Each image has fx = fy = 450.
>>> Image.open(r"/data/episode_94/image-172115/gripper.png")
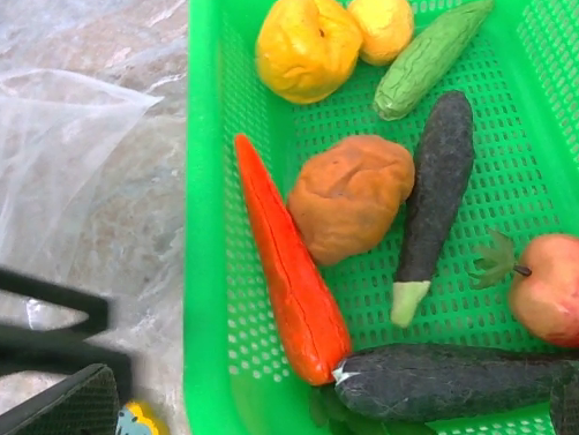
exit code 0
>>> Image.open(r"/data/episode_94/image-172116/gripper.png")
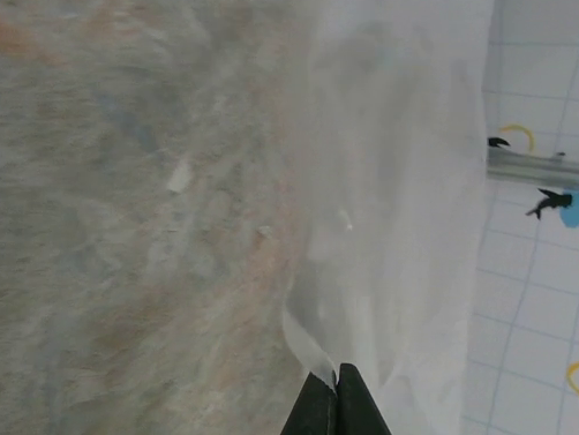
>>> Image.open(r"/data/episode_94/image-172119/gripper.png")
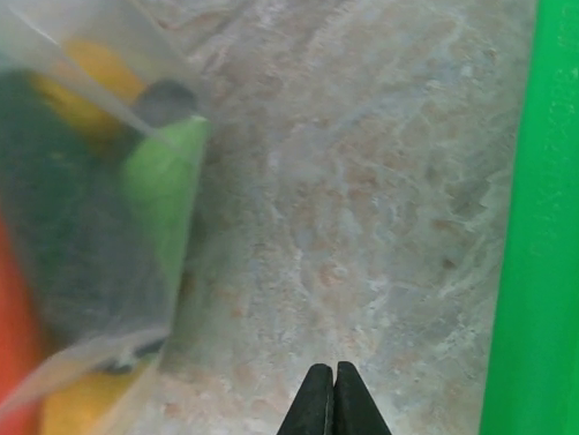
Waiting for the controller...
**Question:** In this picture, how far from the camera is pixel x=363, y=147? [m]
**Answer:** 0.215 meters, roughly.

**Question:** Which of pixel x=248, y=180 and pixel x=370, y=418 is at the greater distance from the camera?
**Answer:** Pixel x=248, y=180 is the farther one.

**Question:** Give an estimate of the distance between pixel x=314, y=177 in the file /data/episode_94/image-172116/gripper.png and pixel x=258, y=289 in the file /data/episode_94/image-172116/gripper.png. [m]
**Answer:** Looks like 0.062 meters.

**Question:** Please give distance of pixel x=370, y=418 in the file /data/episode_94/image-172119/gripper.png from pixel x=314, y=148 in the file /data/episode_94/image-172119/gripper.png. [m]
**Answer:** I get 0.171 meters.

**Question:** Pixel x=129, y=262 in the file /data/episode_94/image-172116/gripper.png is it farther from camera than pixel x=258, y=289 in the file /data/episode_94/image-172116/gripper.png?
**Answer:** No

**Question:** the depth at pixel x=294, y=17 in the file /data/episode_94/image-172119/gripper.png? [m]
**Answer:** The depth is 0.244 meters.

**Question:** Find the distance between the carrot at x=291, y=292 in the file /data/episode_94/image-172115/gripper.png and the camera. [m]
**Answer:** About 0.247 meters.

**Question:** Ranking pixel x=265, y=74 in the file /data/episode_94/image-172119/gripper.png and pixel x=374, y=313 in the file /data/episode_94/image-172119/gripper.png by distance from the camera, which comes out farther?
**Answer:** Pixel x=265, y=74 in the file /data/episode_94/image-172119/gripper.png, I'd say.

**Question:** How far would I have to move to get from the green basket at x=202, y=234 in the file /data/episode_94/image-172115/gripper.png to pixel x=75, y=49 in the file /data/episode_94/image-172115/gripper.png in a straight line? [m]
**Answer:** roughly 0.336 meters

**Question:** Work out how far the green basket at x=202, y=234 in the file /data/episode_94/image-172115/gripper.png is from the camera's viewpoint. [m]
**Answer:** That's 0.222 meters.

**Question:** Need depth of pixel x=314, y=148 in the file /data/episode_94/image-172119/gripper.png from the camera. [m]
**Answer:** I'd estimate 0.225 meters.

